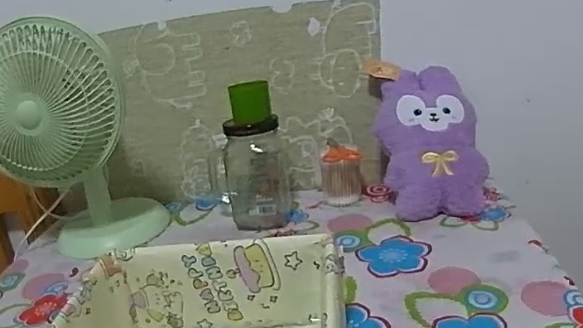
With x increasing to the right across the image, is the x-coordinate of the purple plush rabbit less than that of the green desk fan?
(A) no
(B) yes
A
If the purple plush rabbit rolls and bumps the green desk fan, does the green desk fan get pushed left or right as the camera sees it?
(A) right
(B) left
B
